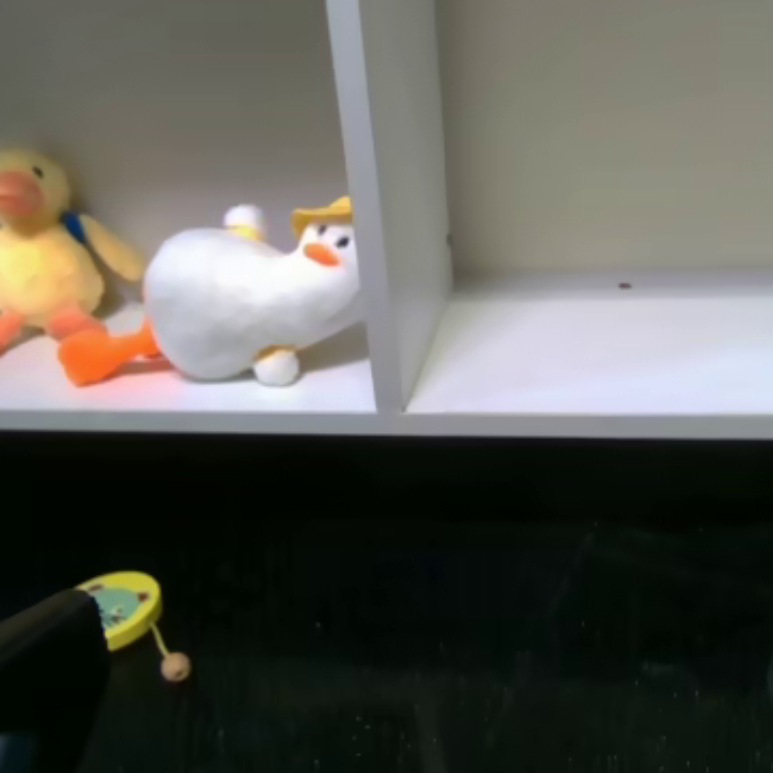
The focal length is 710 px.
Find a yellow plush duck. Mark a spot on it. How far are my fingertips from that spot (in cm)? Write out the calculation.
Where the fingertips would meet: at (442, 609), depth ≈ 9.9 cm
Yellow plush duck: at (46, 288), depth ≈ 42.0 cm
Ahead = object depth - fingertip depth = 42.0 - 9.9 = 32.1 cm
Right of the fingertips ≈ -23.7 cm
Down from the fingertips ≈ -9.3 cm
Distance = √(ahead² + right² + down²) = √(32.1² + (-23.7)² + (-9.3)²) = 41.0 cm
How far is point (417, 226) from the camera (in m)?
0.351
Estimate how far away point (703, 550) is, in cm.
35.0
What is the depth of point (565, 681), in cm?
29.0
